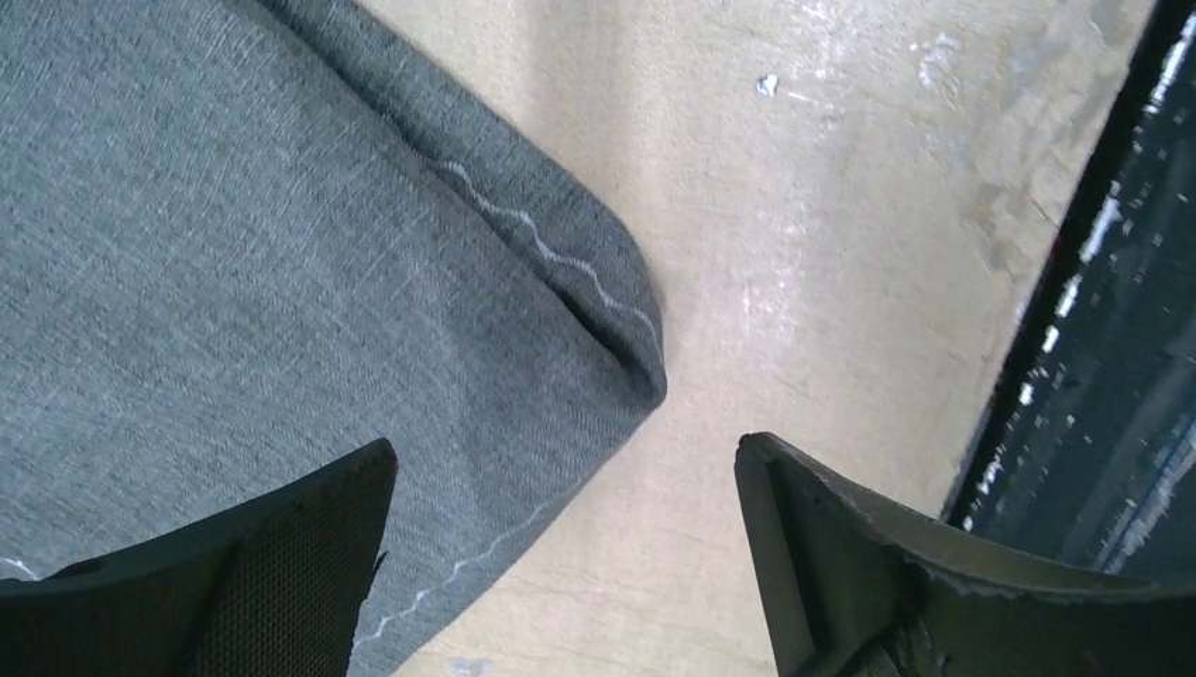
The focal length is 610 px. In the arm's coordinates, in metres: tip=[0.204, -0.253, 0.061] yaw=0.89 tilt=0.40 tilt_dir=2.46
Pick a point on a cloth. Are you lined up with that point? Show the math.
Cloth: at (313, 274)
Where the gripper would land: (580, 382)
Error right in the image ≈ -0.075 m
Error up in the image ≈ 0.031 m
Image right, in the arm's axes = (cos(yaw), sin(yaw)) = (cos(0.89), sin(0.89)) = (0.629, 0.777)
Image up, in the arm's axes = (-sin(yaw), cos(yaw)) = (-0.777, 0.629)
Move = error right × image right + error up × image up = -0.075 × (0.629, 0.777) + 0.031 × (-0.777, 0.629) = (-0.071, -0.039) m
Target = tip + move = (0.204, -0.253) + (-0.071, -0.039) = (0.133, -0.292) m
Distance to move = √((-0.071)² + (-0.039)²) = 0.081 m
Lined up (within 0.02 m)? 0.081 ≥ 0.02, so no
